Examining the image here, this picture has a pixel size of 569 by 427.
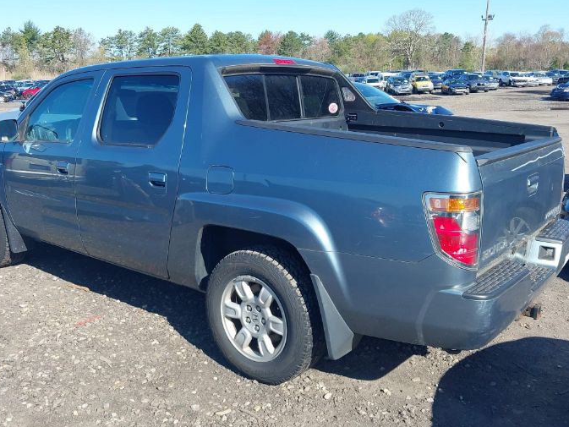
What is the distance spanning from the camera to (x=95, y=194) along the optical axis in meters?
4.15

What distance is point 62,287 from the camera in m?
5.19

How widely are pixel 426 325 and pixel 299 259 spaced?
0.81 meters

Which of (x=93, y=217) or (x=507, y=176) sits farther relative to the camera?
(x=93, y=217)

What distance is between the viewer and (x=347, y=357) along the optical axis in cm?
394

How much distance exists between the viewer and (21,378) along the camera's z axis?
12.0 feet

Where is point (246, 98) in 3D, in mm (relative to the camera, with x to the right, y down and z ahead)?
(-255, -769, 3854)

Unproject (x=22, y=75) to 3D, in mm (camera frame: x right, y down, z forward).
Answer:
(-33129, -17424, 72087)

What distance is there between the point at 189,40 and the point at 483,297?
61638 mm

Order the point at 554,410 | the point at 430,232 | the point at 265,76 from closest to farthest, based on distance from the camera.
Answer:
the point at 430,232 < the point at 554,410 < the point at 265,76

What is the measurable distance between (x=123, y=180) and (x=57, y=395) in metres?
1.43

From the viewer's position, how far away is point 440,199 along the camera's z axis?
277cm

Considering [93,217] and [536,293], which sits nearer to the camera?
[536,293]

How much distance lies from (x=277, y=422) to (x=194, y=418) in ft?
1.53

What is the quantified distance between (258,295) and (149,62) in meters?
1.87

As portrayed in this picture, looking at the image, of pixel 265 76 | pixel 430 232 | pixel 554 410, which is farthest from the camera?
pixel 265 76

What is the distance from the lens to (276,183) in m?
3.18

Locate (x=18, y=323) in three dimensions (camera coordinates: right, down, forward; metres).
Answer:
(-2.07, 0.85, 4.43)

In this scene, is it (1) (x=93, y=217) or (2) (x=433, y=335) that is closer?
(2) (x=433, y=335)

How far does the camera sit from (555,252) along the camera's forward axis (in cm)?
354

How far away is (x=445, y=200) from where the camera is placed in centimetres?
276

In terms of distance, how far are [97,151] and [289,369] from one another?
207 centimetres

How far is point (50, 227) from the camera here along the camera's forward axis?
4726mm
